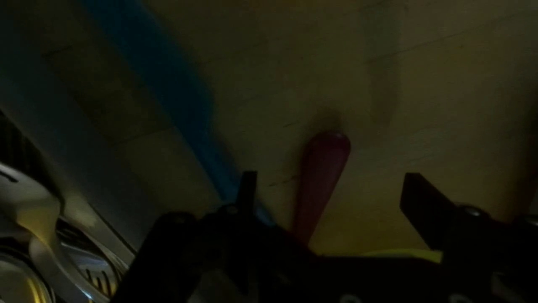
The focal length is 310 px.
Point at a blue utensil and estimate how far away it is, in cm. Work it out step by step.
Pixel: (180, 92)
Endpoints: (158, 101), (197, 73)
Size in pixels = √((197 − 158)² + (101 − 73)²) = 48 px
Actual size ≈ 2.3 cm
Depth = focal length × actual size ÷ size in pixels = 310 × 2.3 ÷ 48 = 14.9 cm
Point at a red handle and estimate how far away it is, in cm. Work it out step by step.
Pixel: (318, 180)
Endpoints: (298, 177), (332, 192)
Size in pixels = √((332 − 298)² + (192 − 177)²) = 37 px
Actual size ≈ 2.2 cm
Depth = focal length × actual size ÷ size in pixels = 310 × 2.2 ÷ 37 = 18.4 cm
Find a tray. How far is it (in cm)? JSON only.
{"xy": [84, 143], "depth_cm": 12.1}
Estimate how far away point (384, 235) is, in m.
0.213
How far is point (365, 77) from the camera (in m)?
0.143
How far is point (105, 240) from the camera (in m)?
0.155
